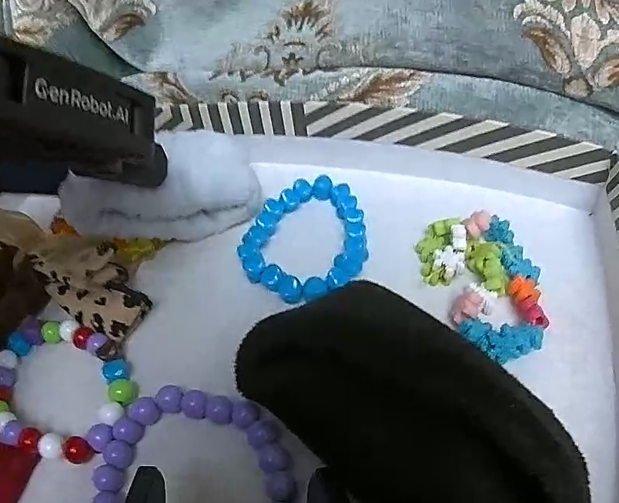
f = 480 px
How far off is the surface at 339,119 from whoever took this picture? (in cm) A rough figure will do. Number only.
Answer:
22
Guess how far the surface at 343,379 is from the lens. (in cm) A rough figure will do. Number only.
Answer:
12
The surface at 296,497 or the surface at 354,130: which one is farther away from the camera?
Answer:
surface at 354,130
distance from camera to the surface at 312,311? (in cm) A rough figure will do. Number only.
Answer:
13
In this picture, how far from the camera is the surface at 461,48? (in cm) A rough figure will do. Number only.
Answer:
24
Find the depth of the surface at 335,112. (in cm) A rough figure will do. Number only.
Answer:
22
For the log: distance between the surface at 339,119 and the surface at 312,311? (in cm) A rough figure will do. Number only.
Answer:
12
